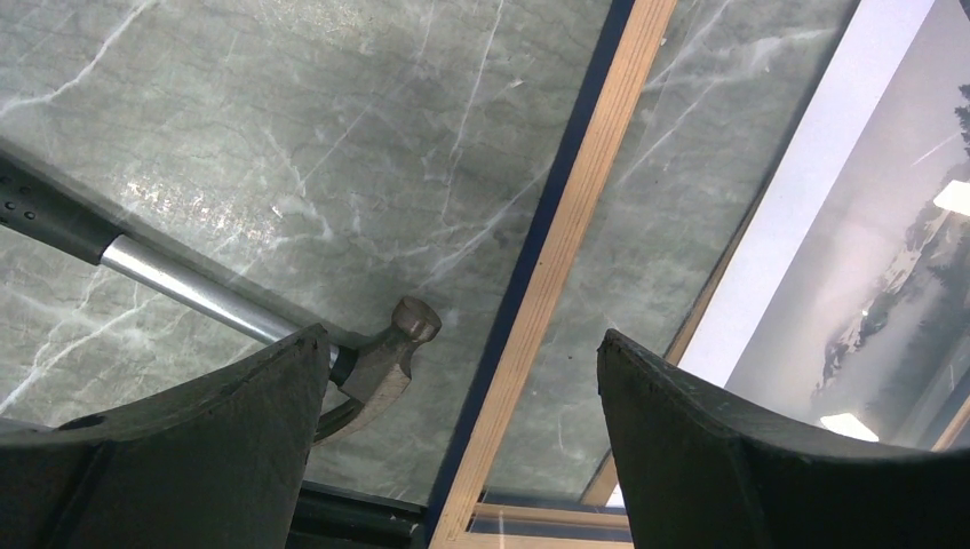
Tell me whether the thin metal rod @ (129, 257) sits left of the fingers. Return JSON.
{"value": true}
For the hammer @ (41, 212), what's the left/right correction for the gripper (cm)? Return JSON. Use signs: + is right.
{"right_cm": -13.8}
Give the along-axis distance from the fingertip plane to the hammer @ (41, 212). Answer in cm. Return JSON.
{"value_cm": 3.5}
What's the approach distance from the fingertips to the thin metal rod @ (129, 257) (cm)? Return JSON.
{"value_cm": 3.0}
